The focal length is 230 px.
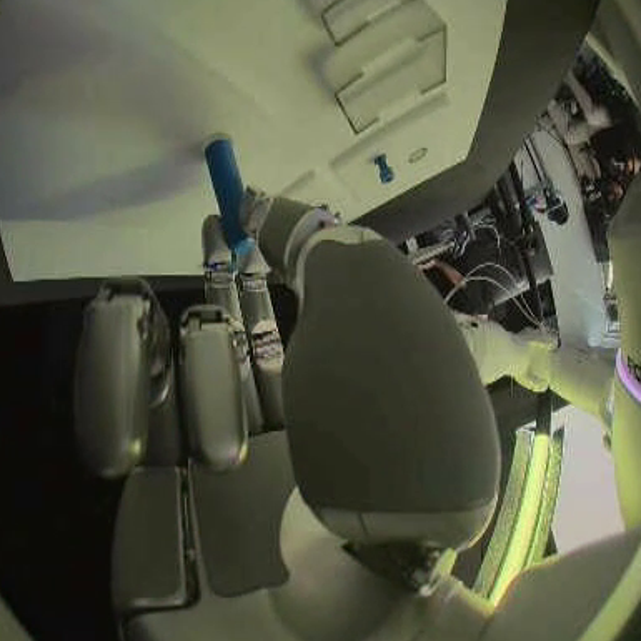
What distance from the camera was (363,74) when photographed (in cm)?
8.6

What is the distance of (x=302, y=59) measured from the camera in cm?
8.3

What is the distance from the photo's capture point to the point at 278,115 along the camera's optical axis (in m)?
0.113

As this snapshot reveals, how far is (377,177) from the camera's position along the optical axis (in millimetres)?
222

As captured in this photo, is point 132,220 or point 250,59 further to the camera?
point 132,220

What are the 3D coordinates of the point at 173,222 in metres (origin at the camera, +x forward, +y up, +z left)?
(0.160, 0.067, 0.127)

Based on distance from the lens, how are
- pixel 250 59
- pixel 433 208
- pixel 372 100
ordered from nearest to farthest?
pixel 250 59
pixel 372 100
pixel 433 208

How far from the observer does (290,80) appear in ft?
0.305

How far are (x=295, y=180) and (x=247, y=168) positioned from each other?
0.167 ft

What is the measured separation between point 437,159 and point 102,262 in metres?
0.383

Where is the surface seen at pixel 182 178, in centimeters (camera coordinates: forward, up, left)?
(12.1, 7.6, 9.4)

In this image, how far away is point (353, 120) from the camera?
0.114 metres

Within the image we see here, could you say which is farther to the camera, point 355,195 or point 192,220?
point 355,195

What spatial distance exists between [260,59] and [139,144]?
75 mm

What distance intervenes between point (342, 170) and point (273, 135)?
0.270 ft

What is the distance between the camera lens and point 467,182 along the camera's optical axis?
1.167 feet

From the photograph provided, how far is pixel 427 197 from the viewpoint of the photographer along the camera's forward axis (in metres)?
0.360

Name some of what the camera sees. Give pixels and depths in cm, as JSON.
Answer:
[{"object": "small blue peg", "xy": [225, 190], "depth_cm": 10.8}]
